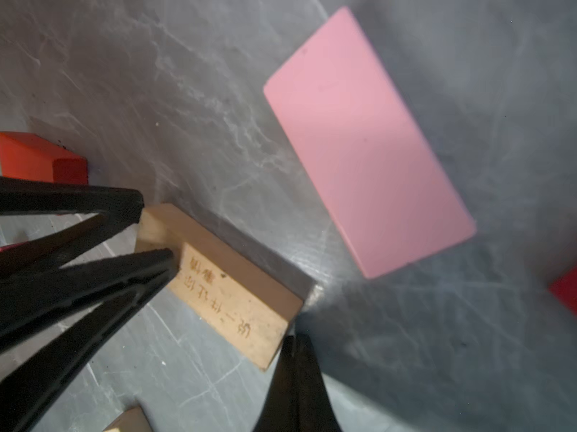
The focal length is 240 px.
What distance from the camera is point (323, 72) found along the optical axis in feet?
0.203

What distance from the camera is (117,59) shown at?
0.377 feet

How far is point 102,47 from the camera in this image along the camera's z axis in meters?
0.118

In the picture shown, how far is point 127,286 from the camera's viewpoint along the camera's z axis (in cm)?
8.3

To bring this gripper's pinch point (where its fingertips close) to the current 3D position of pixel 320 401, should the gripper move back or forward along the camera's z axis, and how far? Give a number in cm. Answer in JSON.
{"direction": "back", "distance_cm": 3.2}

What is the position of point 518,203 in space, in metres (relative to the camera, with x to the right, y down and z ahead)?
(0.060, -0.003, 0.061)

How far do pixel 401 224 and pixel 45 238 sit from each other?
0.136 meters

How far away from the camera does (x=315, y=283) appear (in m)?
0.091

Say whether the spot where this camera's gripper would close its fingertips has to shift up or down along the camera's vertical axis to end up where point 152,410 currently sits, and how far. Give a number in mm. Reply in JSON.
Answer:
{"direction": "down", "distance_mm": 67}

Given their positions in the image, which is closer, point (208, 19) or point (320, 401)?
point (320, 401)

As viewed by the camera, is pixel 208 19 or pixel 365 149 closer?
pixel 365 149

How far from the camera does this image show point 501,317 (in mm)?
67

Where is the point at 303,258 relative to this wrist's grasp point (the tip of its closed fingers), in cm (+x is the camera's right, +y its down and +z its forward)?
(0.3, -3.3, -0.4)

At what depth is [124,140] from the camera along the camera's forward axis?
0.123m

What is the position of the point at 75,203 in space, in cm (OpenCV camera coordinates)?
(-8.0, -0.5, 9.5)

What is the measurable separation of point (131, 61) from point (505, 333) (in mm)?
170

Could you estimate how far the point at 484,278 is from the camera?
0.067 metres

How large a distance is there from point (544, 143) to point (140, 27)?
14.8 centimetres

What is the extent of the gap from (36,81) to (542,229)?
9.63 inches

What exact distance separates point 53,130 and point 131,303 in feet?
0.425

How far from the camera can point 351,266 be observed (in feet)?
0.274

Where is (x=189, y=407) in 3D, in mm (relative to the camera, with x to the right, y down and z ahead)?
(-55, 101, 141)

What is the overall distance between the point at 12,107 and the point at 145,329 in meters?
0.165

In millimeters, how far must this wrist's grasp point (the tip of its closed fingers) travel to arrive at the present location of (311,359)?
18

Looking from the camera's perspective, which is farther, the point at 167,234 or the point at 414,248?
the point at 167,234
